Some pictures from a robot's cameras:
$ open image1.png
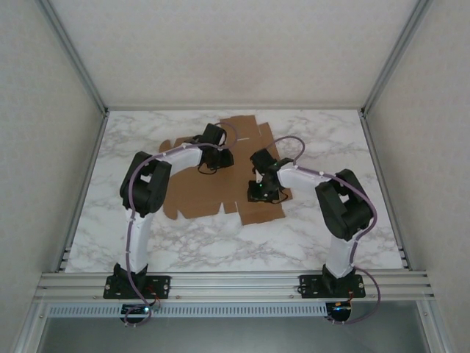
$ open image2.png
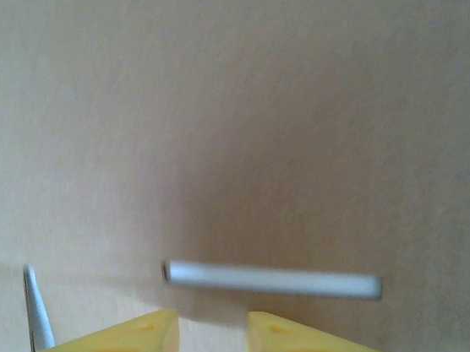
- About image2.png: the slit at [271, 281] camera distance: 9.0 centimeters.
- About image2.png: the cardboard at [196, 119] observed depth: 8.3 centimeters.
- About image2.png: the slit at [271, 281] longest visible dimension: 5.9 centimeters.
